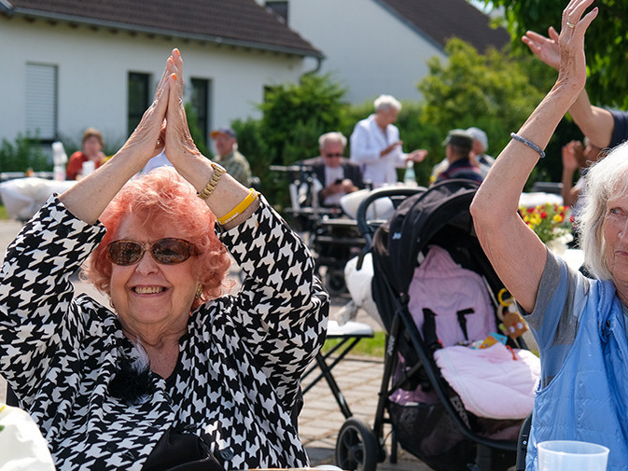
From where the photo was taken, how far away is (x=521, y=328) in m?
4.43

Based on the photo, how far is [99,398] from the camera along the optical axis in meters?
2.74

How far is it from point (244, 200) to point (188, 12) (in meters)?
24.1

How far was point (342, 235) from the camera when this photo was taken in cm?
1058

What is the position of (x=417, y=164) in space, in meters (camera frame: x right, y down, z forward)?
(2.27, -1.56, 21.26)

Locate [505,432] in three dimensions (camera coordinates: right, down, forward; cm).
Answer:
(80, 82, 405)

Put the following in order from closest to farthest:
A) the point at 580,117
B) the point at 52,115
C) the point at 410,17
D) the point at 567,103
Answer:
the point at 567,103 → the point at 580,117 → the point at 52,115 → the point at 410,17

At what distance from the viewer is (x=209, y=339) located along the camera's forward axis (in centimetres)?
293

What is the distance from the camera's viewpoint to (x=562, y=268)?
2671 mm

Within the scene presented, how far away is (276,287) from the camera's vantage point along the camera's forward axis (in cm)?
276

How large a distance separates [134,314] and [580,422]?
1.31 m

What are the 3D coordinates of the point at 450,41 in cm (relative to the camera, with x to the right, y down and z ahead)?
(332, -473, 2362)

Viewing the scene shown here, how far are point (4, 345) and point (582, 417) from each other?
156 cm

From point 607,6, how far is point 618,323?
13.9ft

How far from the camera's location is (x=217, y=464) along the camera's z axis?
2.63m

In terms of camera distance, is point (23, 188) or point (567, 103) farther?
point (23, 188)

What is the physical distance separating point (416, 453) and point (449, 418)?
227 millimetres

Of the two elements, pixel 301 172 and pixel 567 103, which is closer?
pixel 567 103

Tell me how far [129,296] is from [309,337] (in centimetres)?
56

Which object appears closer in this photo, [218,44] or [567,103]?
[567,103]

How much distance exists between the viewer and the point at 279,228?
274cm

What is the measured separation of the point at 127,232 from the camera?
9.52 ft

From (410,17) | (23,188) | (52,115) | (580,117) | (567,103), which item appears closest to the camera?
(567,103)
